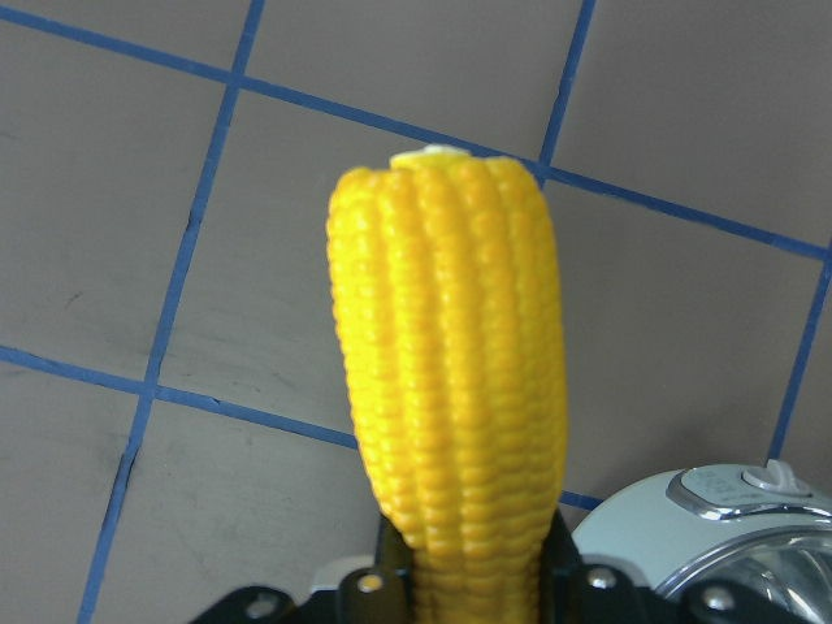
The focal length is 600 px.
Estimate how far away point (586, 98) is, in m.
0.461
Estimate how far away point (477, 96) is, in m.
0.456
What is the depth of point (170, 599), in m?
0.450
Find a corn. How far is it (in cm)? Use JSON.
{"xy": [443, 263], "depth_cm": 11.4}
